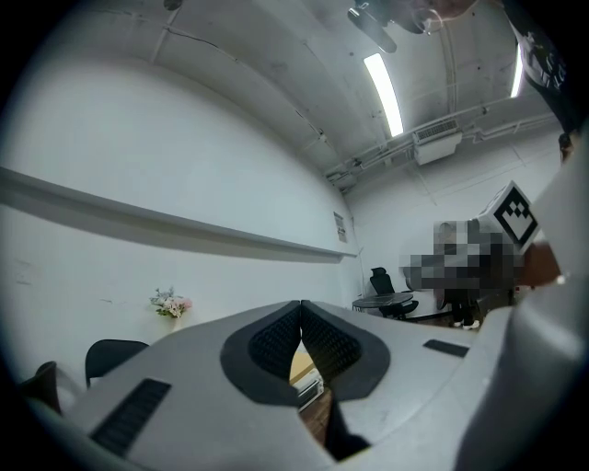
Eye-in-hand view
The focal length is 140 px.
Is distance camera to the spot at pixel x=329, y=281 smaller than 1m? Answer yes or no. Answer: no
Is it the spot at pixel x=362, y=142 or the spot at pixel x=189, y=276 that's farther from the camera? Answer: the spot at pixel x=362, y=142
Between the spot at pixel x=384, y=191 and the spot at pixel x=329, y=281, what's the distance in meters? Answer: approx. 2.37m
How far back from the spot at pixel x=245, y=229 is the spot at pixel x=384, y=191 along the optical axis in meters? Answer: approx. 1.79m
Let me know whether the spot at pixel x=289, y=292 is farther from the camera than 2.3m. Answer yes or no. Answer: no
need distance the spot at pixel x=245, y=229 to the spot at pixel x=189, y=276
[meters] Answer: approx. 0.50m
